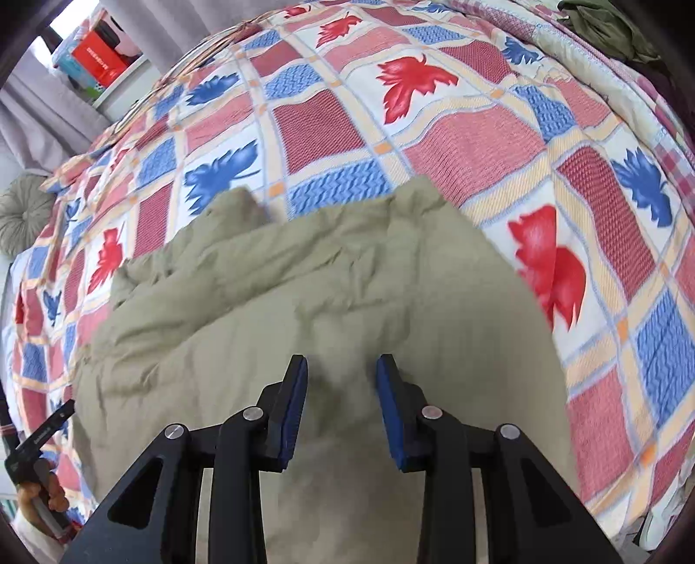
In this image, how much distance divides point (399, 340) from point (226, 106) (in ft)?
1.614

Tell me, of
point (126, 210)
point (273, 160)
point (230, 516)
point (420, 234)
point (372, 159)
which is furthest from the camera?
point (126, 210)

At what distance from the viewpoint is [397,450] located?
0.229 feet

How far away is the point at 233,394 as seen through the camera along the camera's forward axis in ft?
0.467

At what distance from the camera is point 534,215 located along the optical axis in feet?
0.545

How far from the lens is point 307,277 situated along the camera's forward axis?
167mm

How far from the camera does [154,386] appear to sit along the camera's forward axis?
0.159m

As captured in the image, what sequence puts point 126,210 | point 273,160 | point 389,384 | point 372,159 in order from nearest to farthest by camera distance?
point 389,384 → point 372,159 → point 273,160 → point 126,210

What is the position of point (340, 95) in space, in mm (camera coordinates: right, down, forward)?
(0, -282, 298)

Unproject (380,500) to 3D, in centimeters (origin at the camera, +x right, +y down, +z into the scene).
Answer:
(2.0, 9.9, 10.2)

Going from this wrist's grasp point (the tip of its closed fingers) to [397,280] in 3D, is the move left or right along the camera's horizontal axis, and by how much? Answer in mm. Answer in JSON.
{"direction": "right", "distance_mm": 32}

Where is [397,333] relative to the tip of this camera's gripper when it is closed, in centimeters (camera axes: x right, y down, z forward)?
(2.8, -1.8, 0.6)

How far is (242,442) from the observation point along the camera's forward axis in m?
0.064

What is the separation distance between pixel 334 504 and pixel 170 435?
0.286 ft

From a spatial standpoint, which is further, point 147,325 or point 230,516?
point 147,325

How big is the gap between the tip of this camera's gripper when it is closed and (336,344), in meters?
0.015

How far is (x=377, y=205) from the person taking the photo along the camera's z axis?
180 millimetres

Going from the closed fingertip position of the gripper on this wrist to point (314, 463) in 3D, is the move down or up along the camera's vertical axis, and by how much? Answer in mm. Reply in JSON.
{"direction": "down", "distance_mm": 46}

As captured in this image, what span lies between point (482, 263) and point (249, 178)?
10.89 inches

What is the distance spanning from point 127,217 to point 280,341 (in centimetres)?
46.7

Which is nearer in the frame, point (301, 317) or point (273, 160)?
point (301, 317)

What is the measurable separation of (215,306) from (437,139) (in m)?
0.252

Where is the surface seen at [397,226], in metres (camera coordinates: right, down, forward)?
(0.039, -0.048, 0.175)

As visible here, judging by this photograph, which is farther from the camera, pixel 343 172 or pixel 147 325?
pixel 343 172

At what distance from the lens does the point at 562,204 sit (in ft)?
0.525

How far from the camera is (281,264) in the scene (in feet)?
0.579

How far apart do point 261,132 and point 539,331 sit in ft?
1.289
